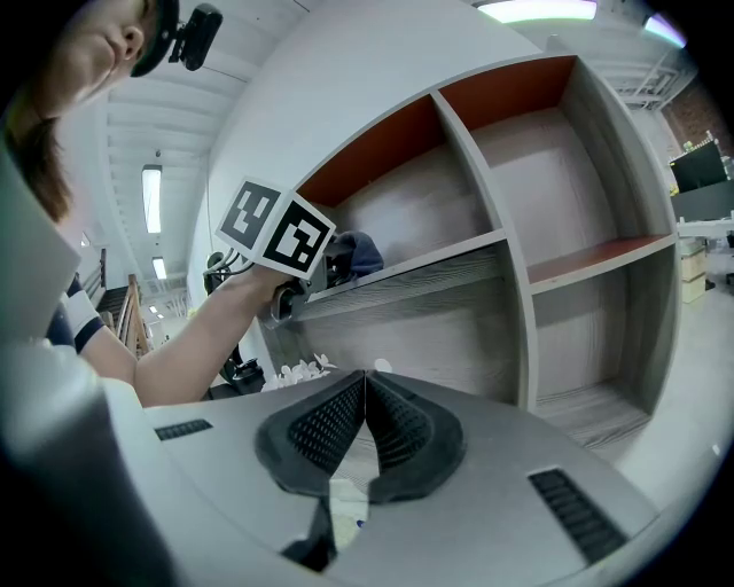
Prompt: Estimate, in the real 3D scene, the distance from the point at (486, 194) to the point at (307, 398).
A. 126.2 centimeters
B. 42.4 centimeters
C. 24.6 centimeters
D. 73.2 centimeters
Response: C.

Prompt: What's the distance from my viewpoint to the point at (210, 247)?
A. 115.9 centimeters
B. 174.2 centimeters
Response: A.

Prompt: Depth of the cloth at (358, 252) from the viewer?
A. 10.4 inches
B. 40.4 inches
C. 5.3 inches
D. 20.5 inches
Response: A.

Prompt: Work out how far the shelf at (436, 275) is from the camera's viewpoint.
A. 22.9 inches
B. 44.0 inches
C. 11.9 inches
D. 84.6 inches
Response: C.

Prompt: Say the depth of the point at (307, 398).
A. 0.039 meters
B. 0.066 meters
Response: B.

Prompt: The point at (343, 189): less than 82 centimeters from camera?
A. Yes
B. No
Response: A.

